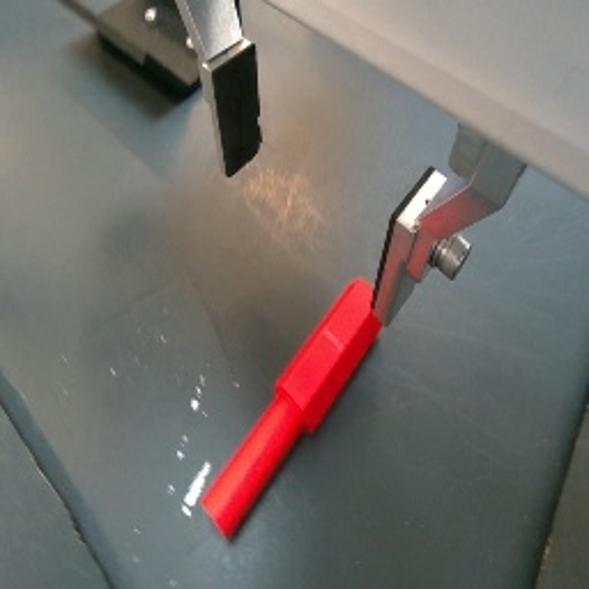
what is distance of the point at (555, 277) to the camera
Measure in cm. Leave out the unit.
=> 19.0
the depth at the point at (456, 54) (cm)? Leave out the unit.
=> 6.2
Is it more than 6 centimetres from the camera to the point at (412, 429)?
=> Yep
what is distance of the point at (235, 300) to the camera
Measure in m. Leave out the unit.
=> 0.189
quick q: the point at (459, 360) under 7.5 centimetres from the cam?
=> Nope
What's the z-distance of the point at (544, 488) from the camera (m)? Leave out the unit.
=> 0.147
